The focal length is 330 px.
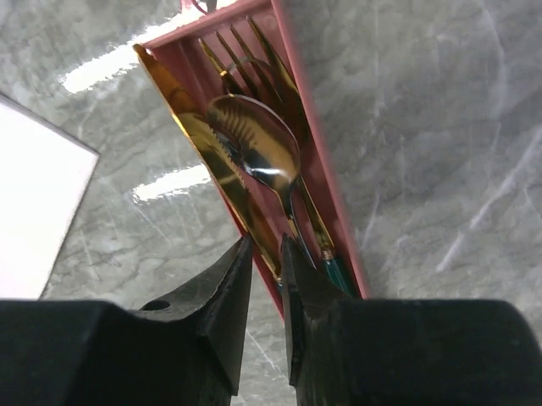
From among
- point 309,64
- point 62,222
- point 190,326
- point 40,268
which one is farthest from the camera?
point 40,268

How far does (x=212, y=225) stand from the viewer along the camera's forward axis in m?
0.176

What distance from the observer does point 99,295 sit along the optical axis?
0.215m

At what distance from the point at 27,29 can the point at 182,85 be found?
0.249 feet

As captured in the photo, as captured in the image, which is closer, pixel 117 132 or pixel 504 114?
pixel 504 114

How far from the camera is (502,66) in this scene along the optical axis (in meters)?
0.123

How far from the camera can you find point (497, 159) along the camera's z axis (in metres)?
0.141

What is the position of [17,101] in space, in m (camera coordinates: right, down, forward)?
(-0.120, -0.046, 0.152)

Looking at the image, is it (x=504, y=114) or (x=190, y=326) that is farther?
(x=504, y=114)

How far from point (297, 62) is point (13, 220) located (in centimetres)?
18.2

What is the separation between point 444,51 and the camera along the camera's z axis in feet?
0.402

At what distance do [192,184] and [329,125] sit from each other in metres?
0.072

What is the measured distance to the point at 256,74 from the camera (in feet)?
0.429

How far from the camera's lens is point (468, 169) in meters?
0.145

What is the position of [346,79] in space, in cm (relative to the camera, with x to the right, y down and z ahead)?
(2.7, -4.8, 13.1)

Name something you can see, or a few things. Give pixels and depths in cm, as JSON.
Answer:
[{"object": "narrow reddish tray", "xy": [326, 169], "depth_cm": 14.5}, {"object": "utensils", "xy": [255, 144], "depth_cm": 12.4}]

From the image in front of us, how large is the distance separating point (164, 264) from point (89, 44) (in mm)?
118

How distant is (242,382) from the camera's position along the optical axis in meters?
0.247
